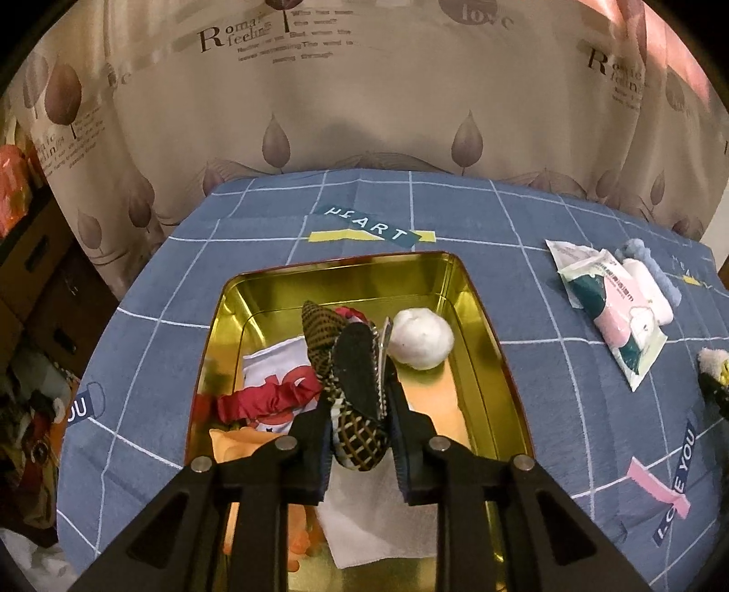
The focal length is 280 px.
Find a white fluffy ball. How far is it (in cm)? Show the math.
Pixel: (422, 339)
Endpoints: (408, 366), (432, 311)
Size in pixels = sqrt((432 - 408)**2 + (366 - 311)**2) = 60 px
Real size ~ 3.9 cm
Distance from the camera = focal length * real size / size in pixels = 280 * 3.9 / 60 = 18.2 cm
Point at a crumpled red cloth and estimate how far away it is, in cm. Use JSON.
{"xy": [269, 401], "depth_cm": 14.9}
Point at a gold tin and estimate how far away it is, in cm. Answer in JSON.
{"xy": [489, 338], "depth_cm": 15.1}
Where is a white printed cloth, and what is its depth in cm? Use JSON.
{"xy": [278, 364], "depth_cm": 17.8}
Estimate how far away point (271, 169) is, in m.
0.39
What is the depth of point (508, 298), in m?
0.23
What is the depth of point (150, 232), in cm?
50.0
